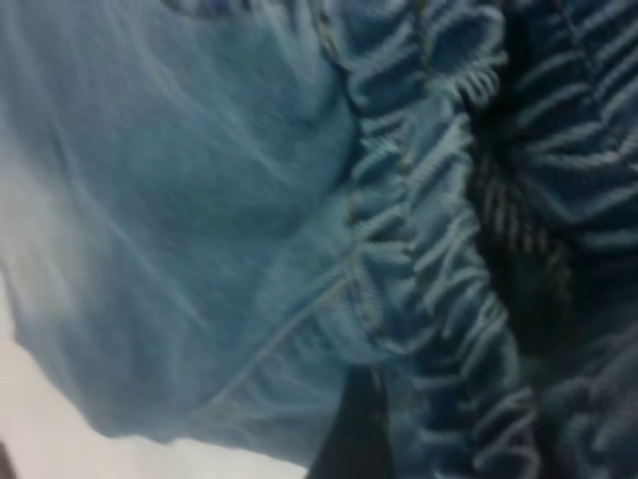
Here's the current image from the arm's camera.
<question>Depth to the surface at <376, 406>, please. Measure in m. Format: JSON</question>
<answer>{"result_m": 0.105}</answer>
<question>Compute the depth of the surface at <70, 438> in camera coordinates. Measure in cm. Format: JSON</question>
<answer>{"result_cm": 52.9}</answer>
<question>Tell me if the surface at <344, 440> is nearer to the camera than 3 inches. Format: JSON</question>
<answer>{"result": false}</answer>
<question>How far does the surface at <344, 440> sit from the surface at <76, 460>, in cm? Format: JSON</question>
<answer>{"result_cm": 51.8}</answer>
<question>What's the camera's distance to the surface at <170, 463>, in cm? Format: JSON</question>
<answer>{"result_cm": 36.9}</answer>
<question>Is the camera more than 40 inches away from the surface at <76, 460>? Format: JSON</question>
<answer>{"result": false}</answer>
